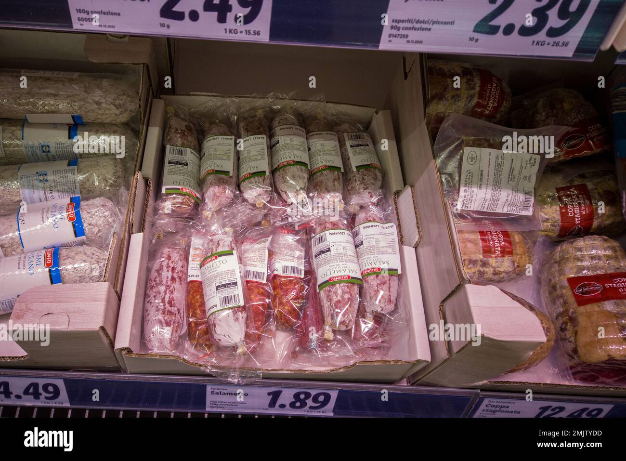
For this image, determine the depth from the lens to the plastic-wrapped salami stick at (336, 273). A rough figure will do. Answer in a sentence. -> The camera is 63 cm from the plastic-wrapped salami stick at (336, 273).
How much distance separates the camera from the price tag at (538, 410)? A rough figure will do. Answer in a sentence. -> It's about 63 cm away.
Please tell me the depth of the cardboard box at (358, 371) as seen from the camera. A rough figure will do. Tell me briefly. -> Somewhere near 59 cm.
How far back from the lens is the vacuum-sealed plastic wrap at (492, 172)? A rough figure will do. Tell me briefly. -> Approximately 68 cm.
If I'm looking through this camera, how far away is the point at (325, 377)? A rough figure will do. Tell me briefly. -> About 60 cm.
